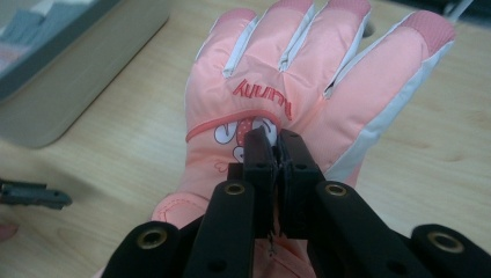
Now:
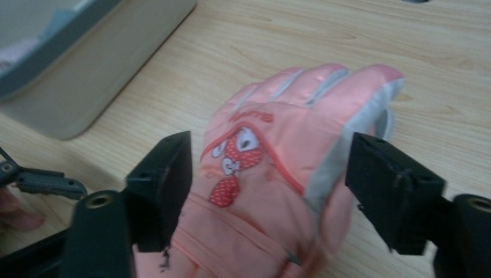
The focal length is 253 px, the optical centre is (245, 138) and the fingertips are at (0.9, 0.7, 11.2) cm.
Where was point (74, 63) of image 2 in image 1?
[54, 74]
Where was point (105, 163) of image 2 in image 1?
[82, 173]
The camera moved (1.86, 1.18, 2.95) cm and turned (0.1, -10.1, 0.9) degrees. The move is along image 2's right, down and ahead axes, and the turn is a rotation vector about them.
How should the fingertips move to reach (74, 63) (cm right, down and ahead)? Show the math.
Match in image 1: (54, 74)
Lens distortion: small
Without the rotation = (54, 74) rotated by (-0.1, 10.1, -0.9) degrees = (116, 84)
Parallax in x = 116 - 74 = 42 px
Pixels from centre = 116 - 245 = -129 px
Depth = (focal length * move right - pixels from centre * move ahead) / parallax = (253 * 1.86 - (-129) * 2.95) / 42 = (470.58 - (-380.55)) / 42 = 851.13 / 42 = 20.3 cm
Right of the camera = (x - centre x) * depth / focal length = (74 - 245) * 20.3 / 253 = -13.7 cm
Down from the camera = (y - centre y) * depth / focal length = (63 - 138) * 20.3 / 253 = -6.0 cm
Offset = (right, down, depth) - fingertips = (-13.7, -6.0, 20.3) - (0.9, 0.7, 11.2) = (-14.6, -6.7, 9.1) cm
Between the fingers? no
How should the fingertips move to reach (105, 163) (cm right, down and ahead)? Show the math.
Match in image 1: (82, 173)
Lens distortion: small
Without the rotation = (82, 173) rotated by (-0.1, 10.1, -0.9) degrees = (140, 172)
Parallax in x = 140 - 105 = 35 px
Pixels from centre = 140 - 245 = -105 px
Depth = (focal length * move right - pixels from centre * move ahead) / parallax = (253 * 1.86 - (-105) * 2.95) / 35 = (470.58 - (-309.75)) / 35 = 780.33 / 35 = 22.3 cm
Right of the camera = (x - centre x) * depth / focal length = (105 - 245) * 22.3 / 253 = -12.3 cm
Down from the camera = (y - centre y) * depth / focal length = (163 - 138) * 22.3 / 253 = 2.2 cm
Offset = (right, down, depth) - fingertips = (-12.3, 2.2, 22.3) - (0.9, 0.7, 11.2) = (-13.2, 1.5, 11.1) cm
Between the fingers? no
